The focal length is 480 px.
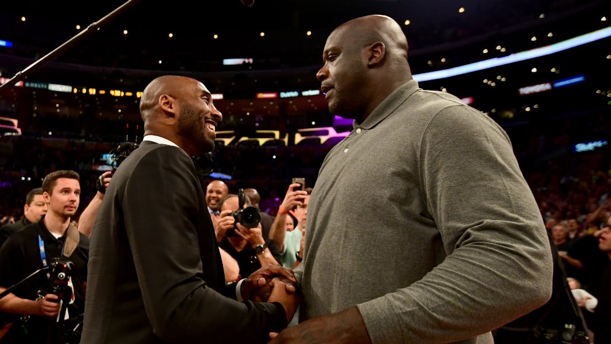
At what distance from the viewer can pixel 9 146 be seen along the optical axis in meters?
4.10

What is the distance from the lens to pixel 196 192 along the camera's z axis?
1.62 m

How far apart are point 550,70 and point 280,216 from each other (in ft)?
58.9

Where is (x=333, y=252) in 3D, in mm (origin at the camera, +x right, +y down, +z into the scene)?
(76, 219, 1308)

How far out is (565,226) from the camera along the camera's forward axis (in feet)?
21.0

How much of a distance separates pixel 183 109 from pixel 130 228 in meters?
0.65

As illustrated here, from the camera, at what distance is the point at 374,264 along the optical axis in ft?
3.98

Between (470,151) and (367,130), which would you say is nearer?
(470,151)

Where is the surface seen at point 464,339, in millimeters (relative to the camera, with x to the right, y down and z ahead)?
(350, 369, 1060)

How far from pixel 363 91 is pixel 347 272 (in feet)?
1.93

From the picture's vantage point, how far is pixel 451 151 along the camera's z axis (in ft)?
3.62

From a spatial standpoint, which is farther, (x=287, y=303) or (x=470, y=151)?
(x=287, y=303)

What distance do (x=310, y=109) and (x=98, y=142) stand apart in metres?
11.9

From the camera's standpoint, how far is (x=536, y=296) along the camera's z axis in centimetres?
98

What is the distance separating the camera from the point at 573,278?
15.8ft

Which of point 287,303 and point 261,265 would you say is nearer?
point 287,303

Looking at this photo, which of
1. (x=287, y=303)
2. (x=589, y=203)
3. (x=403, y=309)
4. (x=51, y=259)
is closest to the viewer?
(x=403, y=309)

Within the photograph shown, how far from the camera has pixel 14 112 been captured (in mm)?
25141

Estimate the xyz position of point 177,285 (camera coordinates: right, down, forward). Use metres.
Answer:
(-0.37, 0.33, 1.38)

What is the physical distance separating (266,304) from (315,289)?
191mm

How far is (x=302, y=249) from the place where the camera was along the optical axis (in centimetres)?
405

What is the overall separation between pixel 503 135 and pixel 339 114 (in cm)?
57

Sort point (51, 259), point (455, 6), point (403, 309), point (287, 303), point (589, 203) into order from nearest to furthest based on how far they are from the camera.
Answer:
point (403, 309) → point (287, 303) → point (51, 259) → point (589, 203) → point (455, 6)
